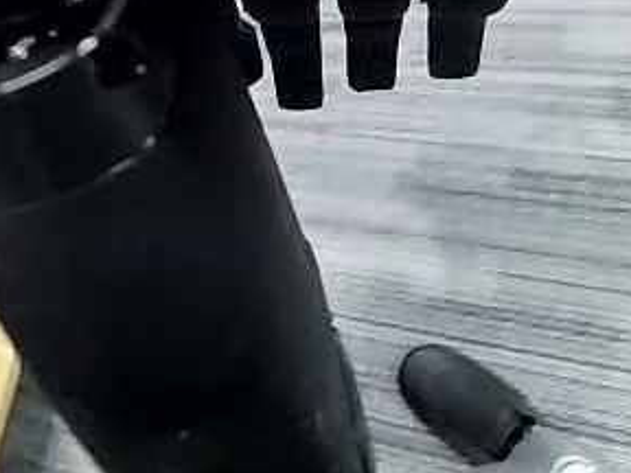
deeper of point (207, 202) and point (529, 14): Point (529, 14).
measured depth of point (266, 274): 9 cm.
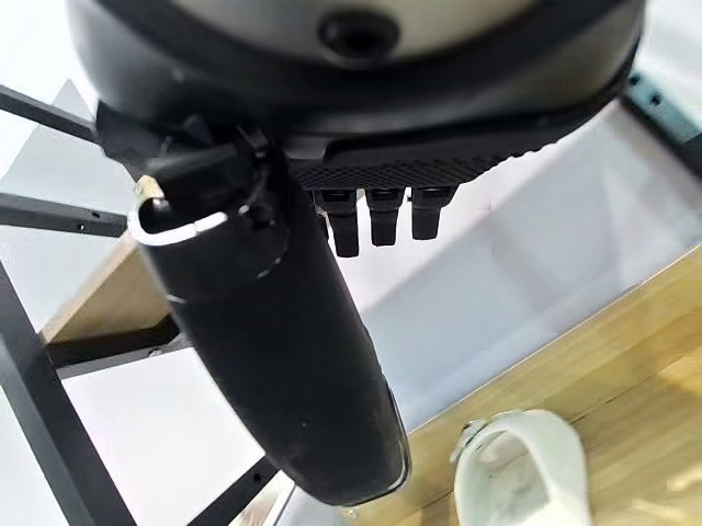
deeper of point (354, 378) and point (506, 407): Point (506, 407).
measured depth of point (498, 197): 41 cm.
